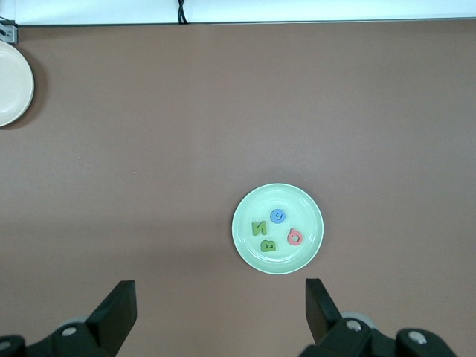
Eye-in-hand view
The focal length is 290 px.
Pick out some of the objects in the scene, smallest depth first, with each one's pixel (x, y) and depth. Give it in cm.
- green letter: [266, 245], 64.3 cm
- green letter: [257, 227], 64.4 cm
- blue letter: [277, 216], 64.5 cm
- green plate: [277, 228], 64.6 cm
- white plate: [16, 79], 66.0 cm

